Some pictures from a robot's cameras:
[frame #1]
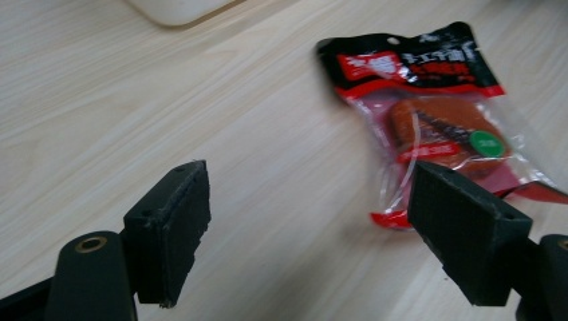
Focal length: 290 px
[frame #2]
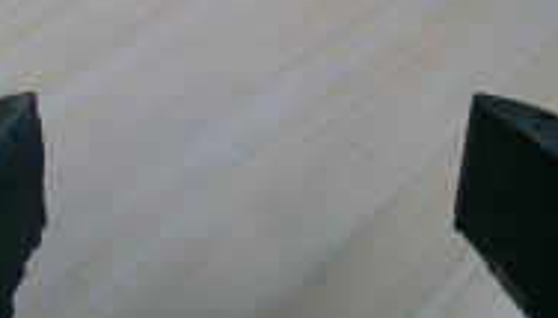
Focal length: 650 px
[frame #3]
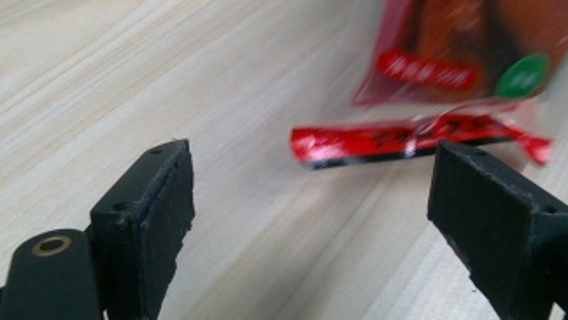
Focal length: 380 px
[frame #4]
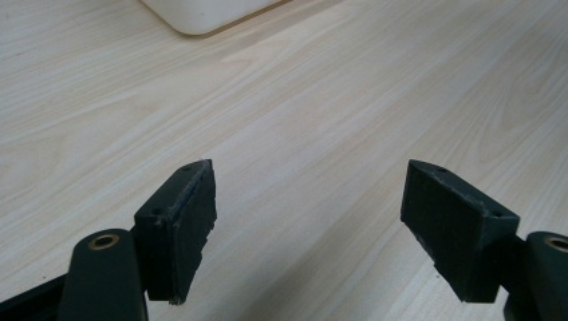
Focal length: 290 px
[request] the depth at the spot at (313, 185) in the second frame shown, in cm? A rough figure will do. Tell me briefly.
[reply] Roughly 17 cm from the viewpoint.
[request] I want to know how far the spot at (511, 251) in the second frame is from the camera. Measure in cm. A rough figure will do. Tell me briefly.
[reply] I'd say 9 cm.
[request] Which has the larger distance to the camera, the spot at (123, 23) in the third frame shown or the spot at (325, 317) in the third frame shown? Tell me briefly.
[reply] the spot at (123, 23) in the third frame shown
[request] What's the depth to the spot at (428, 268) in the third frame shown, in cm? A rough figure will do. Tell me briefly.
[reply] It's about 15 cm away.
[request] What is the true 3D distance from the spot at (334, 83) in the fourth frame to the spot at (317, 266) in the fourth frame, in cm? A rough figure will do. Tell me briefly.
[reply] That's roughly 13 cm.
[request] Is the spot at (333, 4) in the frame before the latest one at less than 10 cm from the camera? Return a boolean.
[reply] False
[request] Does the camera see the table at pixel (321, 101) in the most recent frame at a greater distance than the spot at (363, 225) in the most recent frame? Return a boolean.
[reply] True
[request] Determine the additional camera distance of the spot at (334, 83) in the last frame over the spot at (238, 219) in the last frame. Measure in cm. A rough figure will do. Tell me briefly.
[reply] 6 cm more distance.
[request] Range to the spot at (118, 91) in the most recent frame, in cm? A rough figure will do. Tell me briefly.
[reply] 20 cm, roughly.
